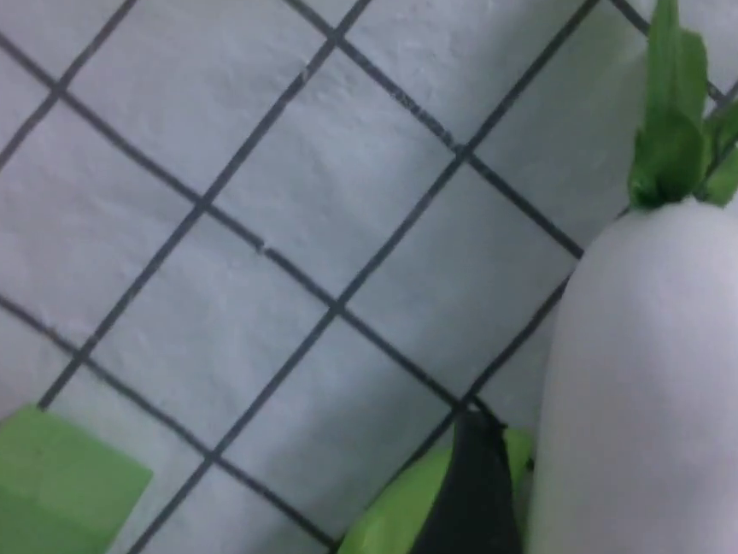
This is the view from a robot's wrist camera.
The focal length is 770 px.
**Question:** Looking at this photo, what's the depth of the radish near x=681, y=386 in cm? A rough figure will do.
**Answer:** 14 cm.

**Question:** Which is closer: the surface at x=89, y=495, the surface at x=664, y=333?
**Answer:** The surface at x=664, y=333.

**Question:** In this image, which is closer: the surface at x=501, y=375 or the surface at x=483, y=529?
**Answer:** The surface at x=483, y=529.

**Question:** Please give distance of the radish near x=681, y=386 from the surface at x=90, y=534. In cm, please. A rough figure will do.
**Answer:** 14 cm.

